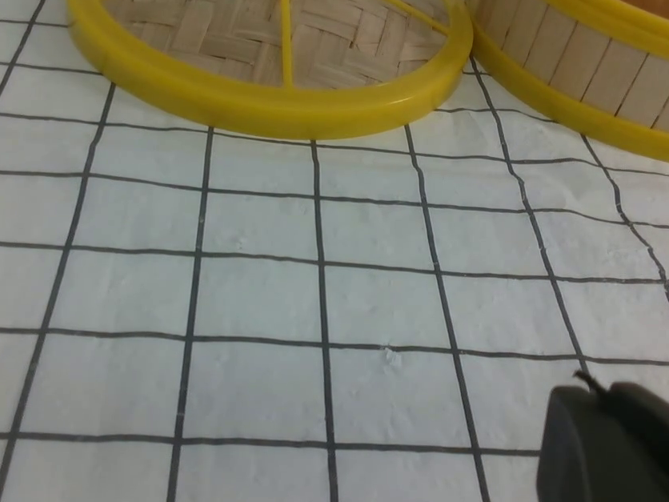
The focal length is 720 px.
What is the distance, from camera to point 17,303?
0.242m

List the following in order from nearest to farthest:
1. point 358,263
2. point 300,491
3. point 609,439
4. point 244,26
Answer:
point 609,439 → point 300,491 → point 358,263 → point 244,26

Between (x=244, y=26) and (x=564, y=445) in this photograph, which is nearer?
(x=564, y=445)

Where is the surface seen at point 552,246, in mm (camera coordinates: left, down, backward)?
(-92, -2, -309)

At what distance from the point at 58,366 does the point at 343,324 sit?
0.097 metres

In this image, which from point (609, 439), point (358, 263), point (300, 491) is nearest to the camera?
point (609, 439)

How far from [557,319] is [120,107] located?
210 mm

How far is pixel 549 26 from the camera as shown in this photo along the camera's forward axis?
36.5 centimetres

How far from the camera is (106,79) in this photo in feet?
1.123

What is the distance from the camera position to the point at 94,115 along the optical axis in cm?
32.1

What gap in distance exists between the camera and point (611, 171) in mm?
356

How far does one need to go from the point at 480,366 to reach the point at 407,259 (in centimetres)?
5.4

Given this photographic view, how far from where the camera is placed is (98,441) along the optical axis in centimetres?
21.2

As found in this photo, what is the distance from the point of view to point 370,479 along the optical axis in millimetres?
218

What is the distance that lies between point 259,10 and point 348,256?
0.146 m

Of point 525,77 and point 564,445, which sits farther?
point 525,77

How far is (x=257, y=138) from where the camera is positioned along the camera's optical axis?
12.97 inches

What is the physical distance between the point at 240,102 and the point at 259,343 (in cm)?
12.4

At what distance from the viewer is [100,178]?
293 millimetres

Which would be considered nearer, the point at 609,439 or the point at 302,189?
the point at 609,439

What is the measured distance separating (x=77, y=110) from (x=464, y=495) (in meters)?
0.230

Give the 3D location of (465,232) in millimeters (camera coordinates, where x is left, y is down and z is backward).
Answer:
(-55, -8, -306)

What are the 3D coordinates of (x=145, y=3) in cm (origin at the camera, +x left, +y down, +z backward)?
(9.3, -12.1, -35.5)
